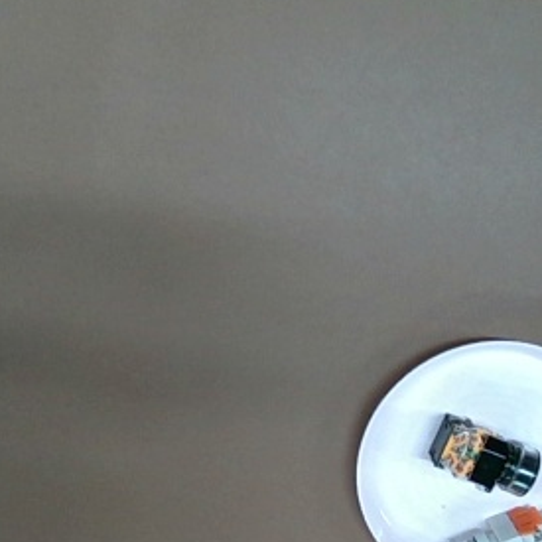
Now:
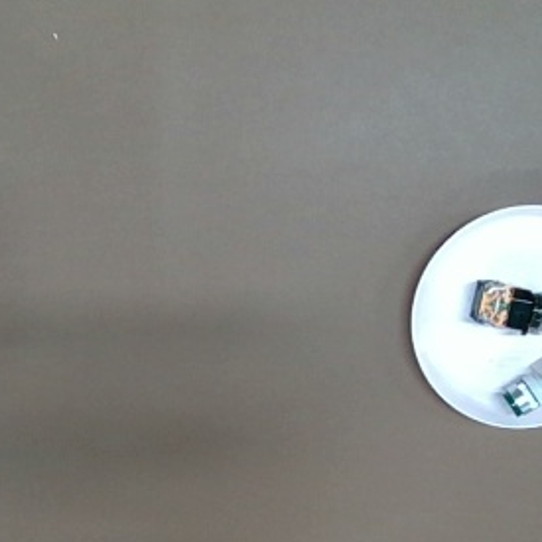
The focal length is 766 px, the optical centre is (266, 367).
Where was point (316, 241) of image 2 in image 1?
[263, 332]
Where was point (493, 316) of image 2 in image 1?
[457, 464]
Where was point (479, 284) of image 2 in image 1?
[447, 421]
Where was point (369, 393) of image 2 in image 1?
[294, 518]
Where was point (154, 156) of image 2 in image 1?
[81, 192]
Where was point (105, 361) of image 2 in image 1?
out of view
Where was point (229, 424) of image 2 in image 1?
[121, 526]
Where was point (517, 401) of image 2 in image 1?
out of view
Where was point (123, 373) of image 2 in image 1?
[0, 444]
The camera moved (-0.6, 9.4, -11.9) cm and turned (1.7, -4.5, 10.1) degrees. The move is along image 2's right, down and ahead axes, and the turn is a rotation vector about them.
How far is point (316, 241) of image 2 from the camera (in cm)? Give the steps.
In image 1: (263, 332)
Lens distortion: small
With the camera's turn undone = (263, 332) rotated by (-1.7, 4.5, -10.1) degrees = (319, 350)
Shift in y = 350 - 241 = 109 px
Pixels from centre = 350 - 367 = -17 px
Depth = (focal length × move down - pixels from centre × move ahead) / shift = (766 × 9.4 - (-17) × (-11.9)) / 109 = (7200.4 - 202.3) / 109 = 6998.1 / 109 = 64.2 cm
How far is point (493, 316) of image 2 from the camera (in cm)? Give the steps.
In image 1: (457, 464)
Lens distortion: small
With the camera's turn undone = (457, 464) rotated by (-1.7, 4.5, -10.1) degrees = (539, 448)
Shift in y = 448 - 316 = 132 px
Pixels from centre = 448 - 367 = 81 px
Depth = (focal length × move down - pixels from centre × move ahead) / shift = (766 × 9.4 - 81 × (-11.9)) / 132 = (7200.4 - (-963.9)) / 132 = 8164.3 / 132 = 61.9 cm
